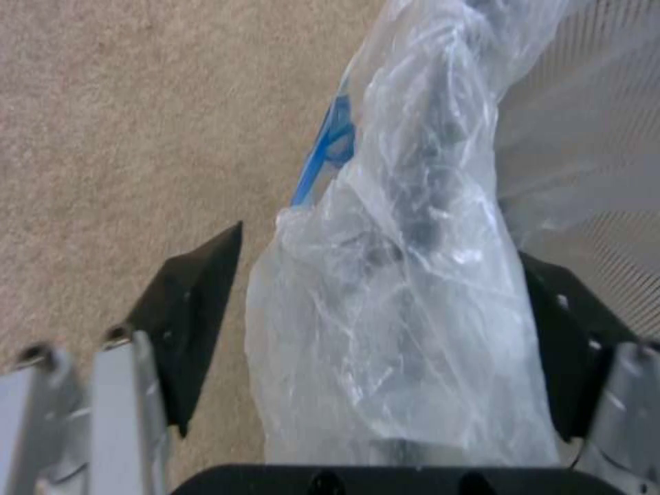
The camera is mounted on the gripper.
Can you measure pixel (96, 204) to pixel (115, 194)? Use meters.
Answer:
0.019 m
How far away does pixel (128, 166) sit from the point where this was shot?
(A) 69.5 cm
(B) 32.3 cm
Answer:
(B) 32.3 cm
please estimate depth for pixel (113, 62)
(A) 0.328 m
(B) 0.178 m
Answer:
(A) 0.328 m
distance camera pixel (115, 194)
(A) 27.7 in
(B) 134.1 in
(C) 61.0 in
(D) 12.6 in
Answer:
(D) 12.6 in
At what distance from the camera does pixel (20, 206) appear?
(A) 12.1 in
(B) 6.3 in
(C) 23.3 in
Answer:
(A) 12.1 in
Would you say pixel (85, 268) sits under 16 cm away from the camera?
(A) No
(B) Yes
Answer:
(A) No
